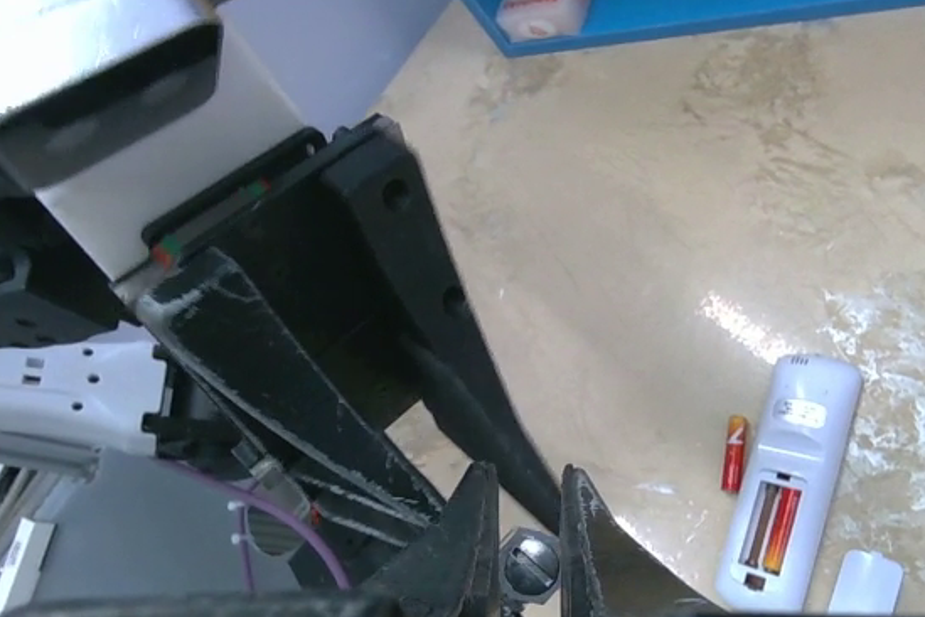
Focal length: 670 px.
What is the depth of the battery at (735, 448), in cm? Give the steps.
Actual size: about 4.3 cm
Opposite edges: (730, 493), (739, 417)
Size in pixels = sqrt((739 - 730)^2 + (493 - 417)^2) = 77 px
Distance = focal length * actual size / size in pixels = 670 * 4.3 / 77 = 37.4 cm
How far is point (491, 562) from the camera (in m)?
0.094
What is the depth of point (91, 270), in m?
0.236
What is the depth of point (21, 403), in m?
0.367
